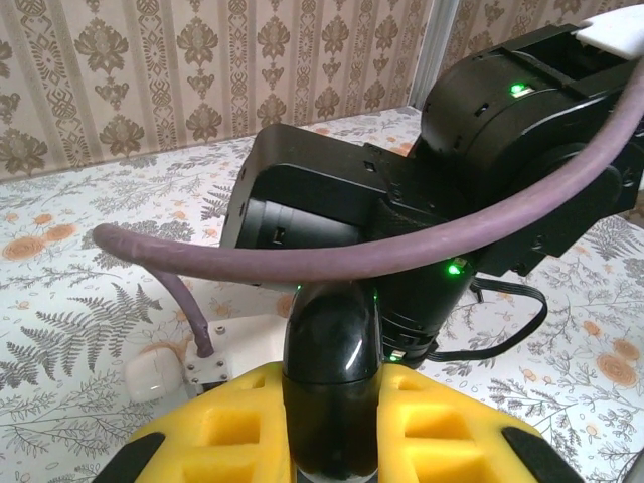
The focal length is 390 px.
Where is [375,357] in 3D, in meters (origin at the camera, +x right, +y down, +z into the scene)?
(0.010, 0.023, 0.078)

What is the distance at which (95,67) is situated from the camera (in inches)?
22.32

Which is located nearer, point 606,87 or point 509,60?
point 606,87

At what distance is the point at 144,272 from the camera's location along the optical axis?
45.2cm

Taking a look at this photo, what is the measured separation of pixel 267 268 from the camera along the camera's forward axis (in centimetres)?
8.2

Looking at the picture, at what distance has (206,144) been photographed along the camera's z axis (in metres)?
0.702

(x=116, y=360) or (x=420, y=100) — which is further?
(x=420, y=100)

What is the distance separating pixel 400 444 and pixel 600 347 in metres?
0.503

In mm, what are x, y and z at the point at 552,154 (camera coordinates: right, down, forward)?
(77, -30, 131)

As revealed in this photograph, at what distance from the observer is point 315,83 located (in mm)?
815

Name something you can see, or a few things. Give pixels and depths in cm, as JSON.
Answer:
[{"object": "charging case", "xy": [330, 352], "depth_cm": 7.4}]

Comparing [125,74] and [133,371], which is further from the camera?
[125,74]

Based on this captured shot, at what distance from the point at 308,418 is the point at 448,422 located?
0.084ft

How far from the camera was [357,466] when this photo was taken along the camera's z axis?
76 mm

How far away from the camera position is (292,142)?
156mm

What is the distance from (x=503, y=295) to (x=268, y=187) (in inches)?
17.21

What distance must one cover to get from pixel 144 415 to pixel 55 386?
8.5 cm

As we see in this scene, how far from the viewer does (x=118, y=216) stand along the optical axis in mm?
520
